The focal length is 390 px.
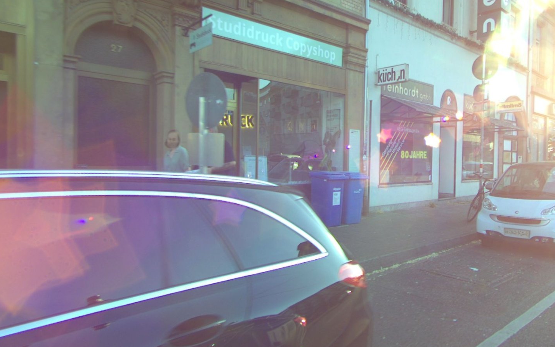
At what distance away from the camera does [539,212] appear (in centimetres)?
638

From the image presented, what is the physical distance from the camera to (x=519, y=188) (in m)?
8.13

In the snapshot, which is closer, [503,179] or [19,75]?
[19,75]

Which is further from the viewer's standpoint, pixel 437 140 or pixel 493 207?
pixel 437 140

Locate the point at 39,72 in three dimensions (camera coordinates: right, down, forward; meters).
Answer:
(-3.07, -1.26, 4.94)

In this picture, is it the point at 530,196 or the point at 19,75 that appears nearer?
the point at 19,75

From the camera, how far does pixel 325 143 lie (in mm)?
9168

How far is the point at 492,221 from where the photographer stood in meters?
6.91

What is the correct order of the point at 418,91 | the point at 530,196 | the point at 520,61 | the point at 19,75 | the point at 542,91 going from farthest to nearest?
the point at 542,91
the point at 520,61
the point at 418,91
the point at 530,196
the point at 19,75

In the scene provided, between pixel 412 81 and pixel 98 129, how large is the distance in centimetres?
827

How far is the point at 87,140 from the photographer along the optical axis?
18.8 feet

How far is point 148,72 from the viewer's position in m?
6.21

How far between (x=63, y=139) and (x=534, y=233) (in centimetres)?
736

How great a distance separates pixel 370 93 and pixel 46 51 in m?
7.00

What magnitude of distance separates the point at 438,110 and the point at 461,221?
2.81m

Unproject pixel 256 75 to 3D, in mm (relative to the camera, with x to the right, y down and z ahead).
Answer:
(-390, -1771, 7204)

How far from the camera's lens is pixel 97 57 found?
225 inches

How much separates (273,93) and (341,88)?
11.2 ft

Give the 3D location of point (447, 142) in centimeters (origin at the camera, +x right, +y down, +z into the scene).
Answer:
(572, -99, 1290)

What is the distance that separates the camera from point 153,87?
20.6ft

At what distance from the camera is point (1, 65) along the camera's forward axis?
530 cm

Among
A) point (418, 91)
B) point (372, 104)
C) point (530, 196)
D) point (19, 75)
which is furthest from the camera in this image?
point (418, 91)

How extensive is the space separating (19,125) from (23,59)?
795mm
